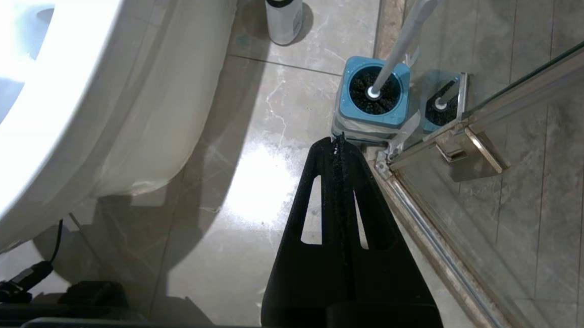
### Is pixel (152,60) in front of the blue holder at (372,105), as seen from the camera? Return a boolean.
True

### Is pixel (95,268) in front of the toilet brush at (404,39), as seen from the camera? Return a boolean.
False

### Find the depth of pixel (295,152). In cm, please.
62.0 cm.

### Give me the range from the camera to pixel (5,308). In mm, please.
385 mm.

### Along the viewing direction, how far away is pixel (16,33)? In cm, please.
41.5 cm.

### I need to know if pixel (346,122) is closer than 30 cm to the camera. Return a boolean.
False

